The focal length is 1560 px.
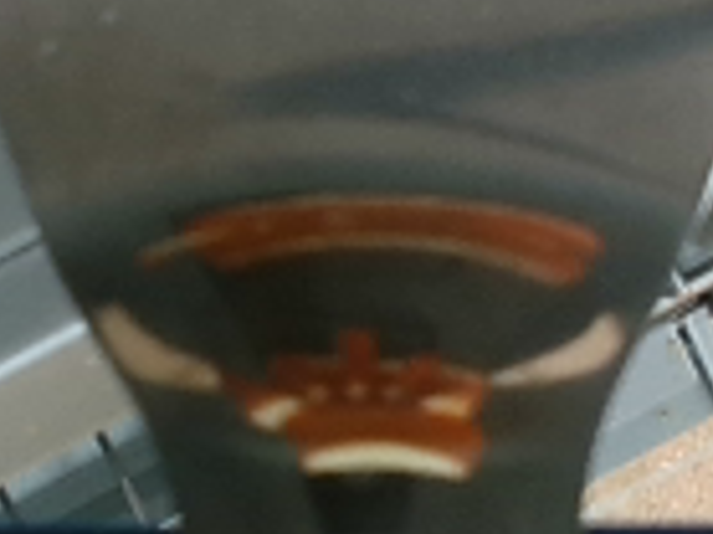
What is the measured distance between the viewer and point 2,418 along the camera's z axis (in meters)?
0.144

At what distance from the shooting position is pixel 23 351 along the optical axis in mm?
137

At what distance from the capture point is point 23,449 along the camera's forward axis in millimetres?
151

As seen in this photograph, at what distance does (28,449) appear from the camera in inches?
5.95

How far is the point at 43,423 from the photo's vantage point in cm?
14.9
